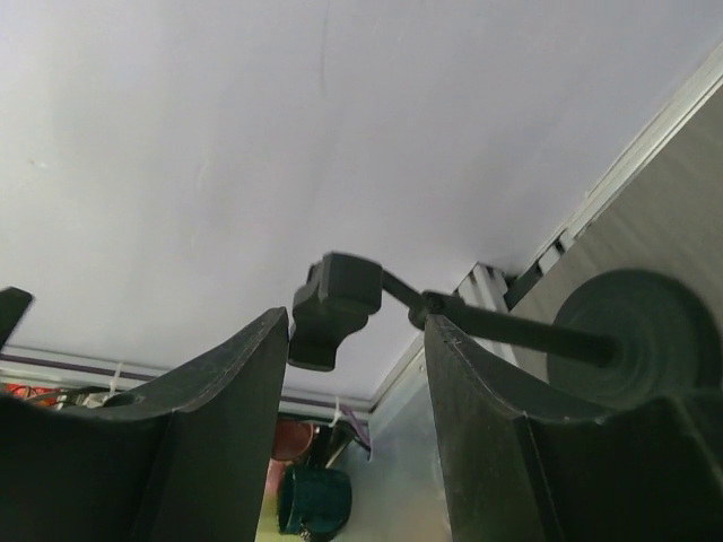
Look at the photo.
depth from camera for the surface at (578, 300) Roughly 30.6 centimeters
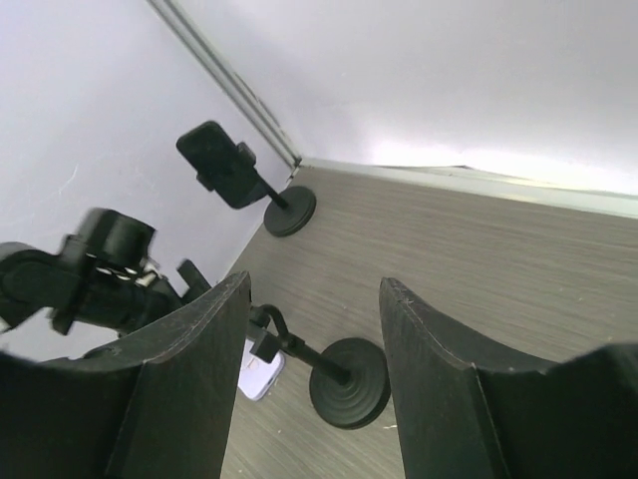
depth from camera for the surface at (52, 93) Roughly 55.5 centimeters
